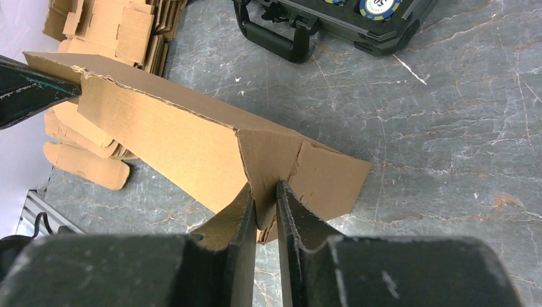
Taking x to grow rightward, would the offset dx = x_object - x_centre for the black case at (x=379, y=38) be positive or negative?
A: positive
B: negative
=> A
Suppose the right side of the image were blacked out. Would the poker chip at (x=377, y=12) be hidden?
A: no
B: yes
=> B
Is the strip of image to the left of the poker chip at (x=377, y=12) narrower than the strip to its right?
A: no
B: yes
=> A
